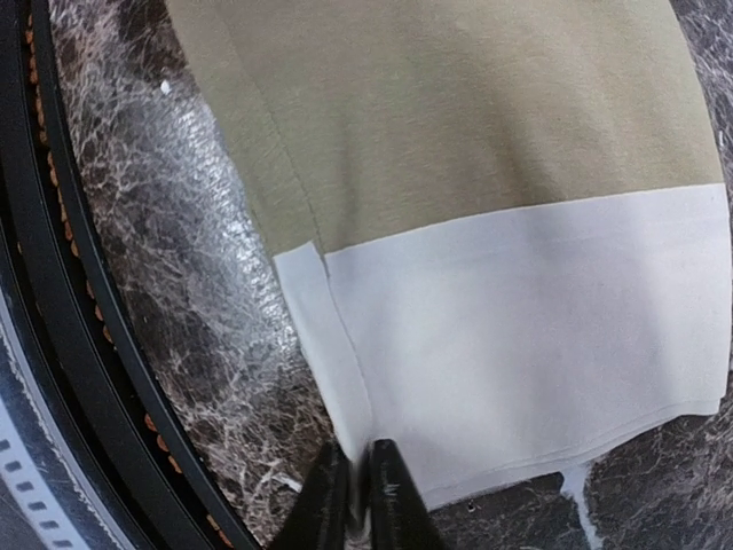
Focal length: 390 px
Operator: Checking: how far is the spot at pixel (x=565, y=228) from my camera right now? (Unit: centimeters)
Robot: 9.8
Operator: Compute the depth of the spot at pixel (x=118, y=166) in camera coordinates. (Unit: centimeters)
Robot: 10.7
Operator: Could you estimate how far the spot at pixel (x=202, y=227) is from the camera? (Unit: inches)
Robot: 4.2
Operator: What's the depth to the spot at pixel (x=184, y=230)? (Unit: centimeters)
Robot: 10.7
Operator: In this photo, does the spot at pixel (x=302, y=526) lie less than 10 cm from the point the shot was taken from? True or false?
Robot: True
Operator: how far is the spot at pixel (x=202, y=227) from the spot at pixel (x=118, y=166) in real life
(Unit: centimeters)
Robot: 3.8
